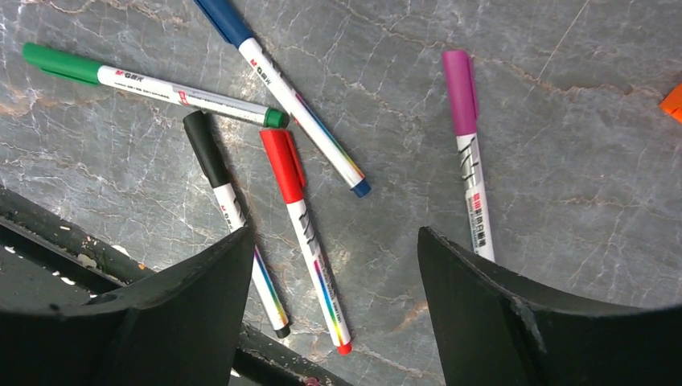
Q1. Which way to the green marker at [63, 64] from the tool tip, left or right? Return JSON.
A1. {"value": "left"}

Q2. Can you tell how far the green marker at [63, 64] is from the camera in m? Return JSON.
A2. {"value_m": 0.185}

